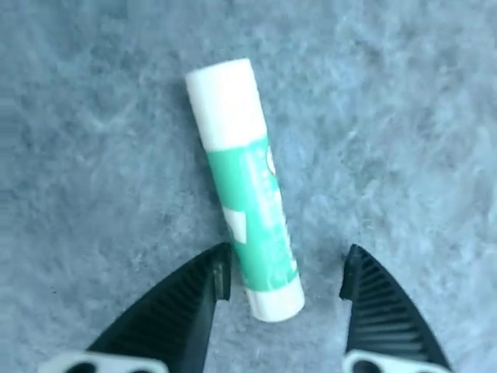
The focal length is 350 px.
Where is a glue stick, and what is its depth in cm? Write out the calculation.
Position in the image: (245, 186)
Opposite edges: (216, 64), (283, 320)
Size in the image = sqrt((283 - 216)**2 + (320 - 64)**2) = 265 px
Actual size ~ 8.5 cm
Depth = focal length * actual size / size in the image = 350 * 8.5 / 265 = 11.2 cm
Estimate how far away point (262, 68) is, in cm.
11.1
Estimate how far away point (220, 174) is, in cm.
10.8
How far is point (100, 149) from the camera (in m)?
0.119
